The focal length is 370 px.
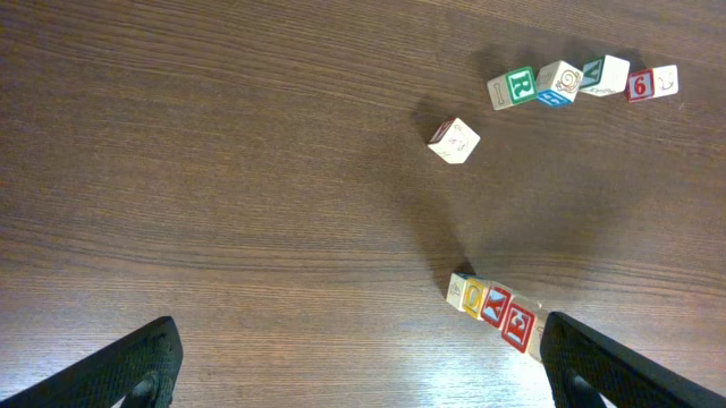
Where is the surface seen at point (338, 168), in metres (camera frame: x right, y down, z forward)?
(-0.023, -0.034, 0.342)

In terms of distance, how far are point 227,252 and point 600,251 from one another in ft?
1.310

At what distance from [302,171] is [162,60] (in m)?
0.146

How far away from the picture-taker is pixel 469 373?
15.32 inches

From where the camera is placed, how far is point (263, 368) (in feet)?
1.118

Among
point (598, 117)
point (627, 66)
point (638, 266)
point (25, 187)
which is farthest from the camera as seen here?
point (638, 266)

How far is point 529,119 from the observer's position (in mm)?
381

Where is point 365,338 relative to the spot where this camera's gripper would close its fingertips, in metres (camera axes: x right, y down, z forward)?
(0.003, 0.097, 0.265)

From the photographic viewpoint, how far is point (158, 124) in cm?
30.6

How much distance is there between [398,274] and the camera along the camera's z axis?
1.190 feet

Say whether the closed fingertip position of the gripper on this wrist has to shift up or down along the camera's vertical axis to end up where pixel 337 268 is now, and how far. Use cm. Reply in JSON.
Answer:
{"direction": "down", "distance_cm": 2.6}

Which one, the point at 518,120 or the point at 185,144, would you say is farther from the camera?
the point at 518,120

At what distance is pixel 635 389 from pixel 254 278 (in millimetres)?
308

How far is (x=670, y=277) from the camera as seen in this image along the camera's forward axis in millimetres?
440

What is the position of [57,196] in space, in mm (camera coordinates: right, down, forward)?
(-247, -7, 294)

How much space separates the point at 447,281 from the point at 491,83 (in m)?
0.202

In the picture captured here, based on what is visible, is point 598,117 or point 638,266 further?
point 638,266

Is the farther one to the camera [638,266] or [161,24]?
[638,266]

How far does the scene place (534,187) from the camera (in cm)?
38.9

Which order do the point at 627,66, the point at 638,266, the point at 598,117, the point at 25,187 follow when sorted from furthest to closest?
the point at 638,266 → the point at 598,117 → the point at 627,66 → the point at 25,187

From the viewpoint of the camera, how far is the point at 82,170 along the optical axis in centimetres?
29.6

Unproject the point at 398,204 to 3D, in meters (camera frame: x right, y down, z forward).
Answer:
(0.034, 0.000, 0.357)

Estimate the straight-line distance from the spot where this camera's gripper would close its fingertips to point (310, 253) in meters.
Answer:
0.252

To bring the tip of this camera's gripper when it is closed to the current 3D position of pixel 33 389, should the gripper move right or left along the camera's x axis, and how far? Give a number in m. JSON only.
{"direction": "left", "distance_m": 0.054}

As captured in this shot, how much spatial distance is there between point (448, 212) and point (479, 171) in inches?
2.06

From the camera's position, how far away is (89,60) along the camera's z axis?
0.291 meters

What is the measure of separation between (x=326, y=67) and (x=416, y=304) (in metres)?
0.243
